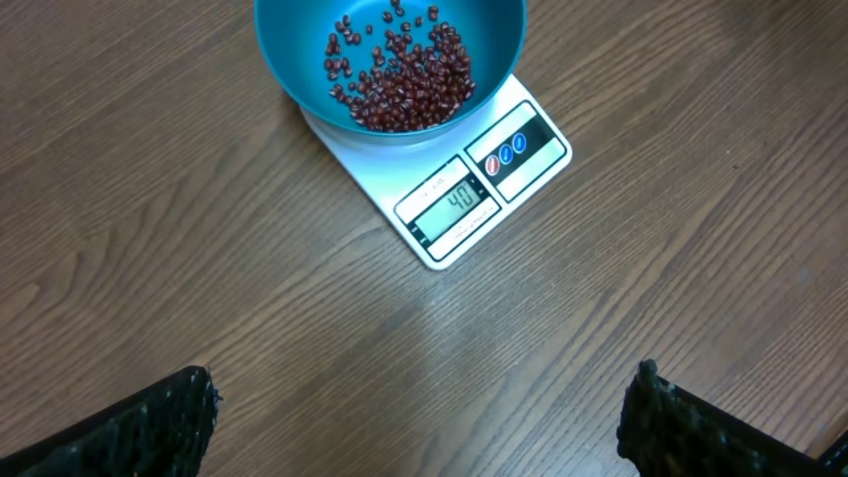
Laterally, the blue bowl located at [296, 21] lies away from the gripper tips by 4 in left.
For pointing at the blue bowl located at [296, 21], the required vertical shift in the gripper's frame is up.
